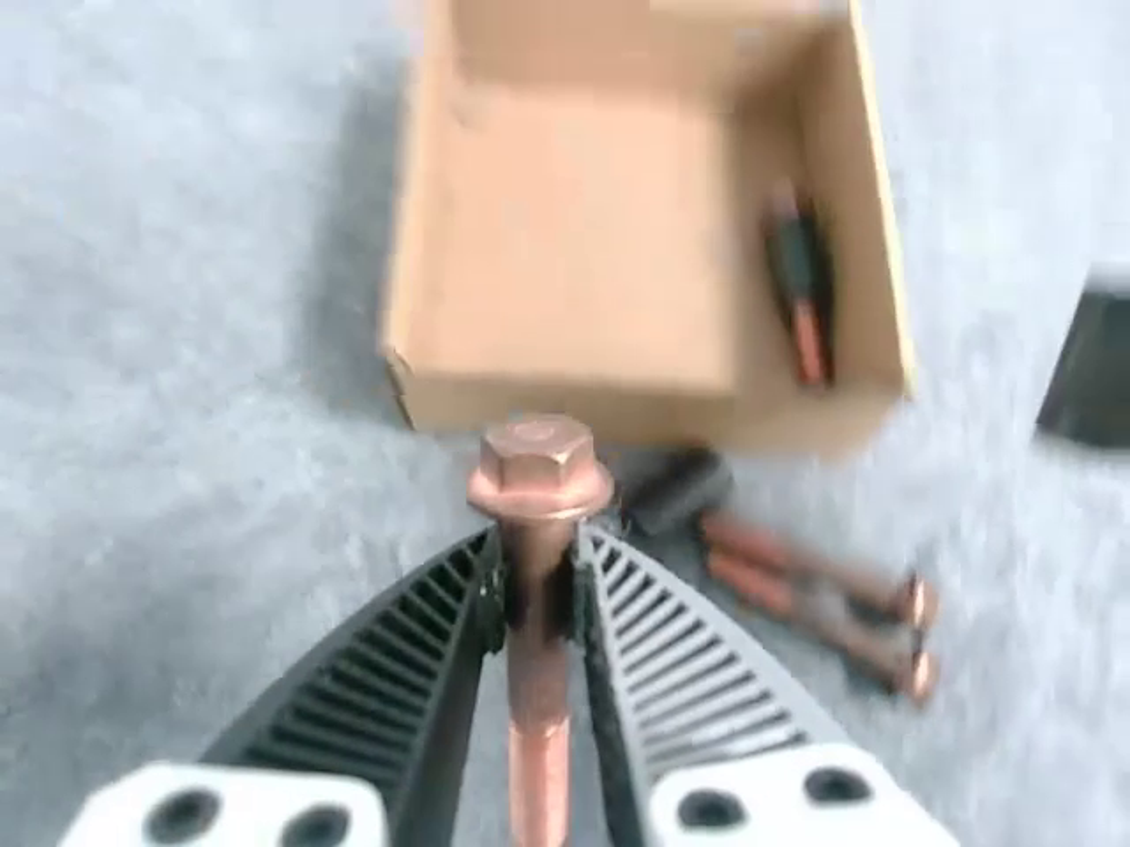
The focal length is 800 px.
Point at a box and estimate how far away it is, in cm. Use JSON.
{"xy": [597, 145], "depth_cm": 31.3}
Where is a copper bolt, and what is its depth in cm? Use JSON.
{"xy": [539, 480], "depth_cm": 10.9}
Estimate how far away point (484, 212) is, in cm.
29.9
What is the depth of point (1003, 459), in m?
0.269
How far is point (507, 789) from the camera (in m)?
0.222
